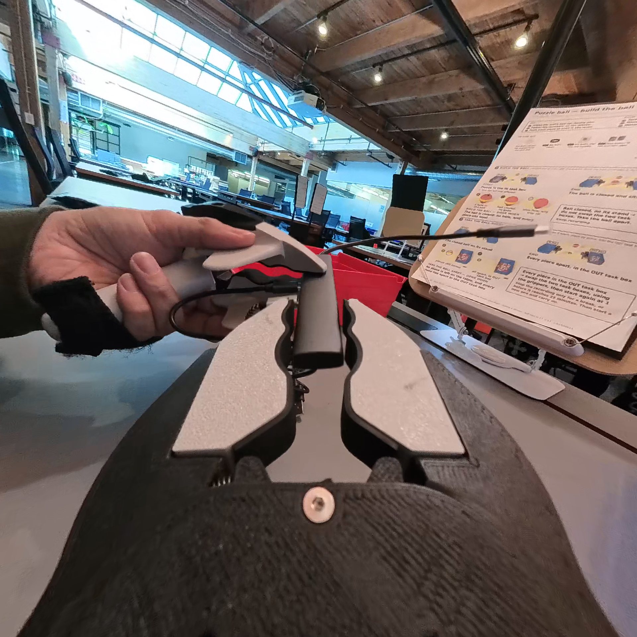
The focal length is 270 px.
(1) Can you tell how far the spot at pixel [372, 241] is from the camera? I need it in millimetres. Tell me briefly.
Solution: Looks like 281 millimetres.
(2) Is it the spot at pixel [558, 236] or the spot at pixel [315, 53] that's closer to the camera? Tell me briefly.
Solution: The spot at pixel [558, 236].
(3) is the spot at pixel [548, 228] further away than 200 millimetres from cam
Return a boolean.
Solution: true
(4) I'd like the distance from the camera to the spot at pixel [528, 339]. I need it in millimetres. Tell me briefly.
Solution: Maybe 380 millimetres.
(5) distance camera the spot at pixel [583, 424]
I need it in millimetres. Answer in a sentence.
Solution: Its depth is about 371 millimetres.
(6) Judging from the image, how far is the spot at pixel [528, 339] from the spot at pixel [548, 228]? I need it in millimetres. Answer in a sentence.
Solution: The distance is about 162 millimetres.
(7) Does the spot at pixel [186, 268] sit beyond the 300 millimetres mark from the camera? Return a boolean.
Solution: false
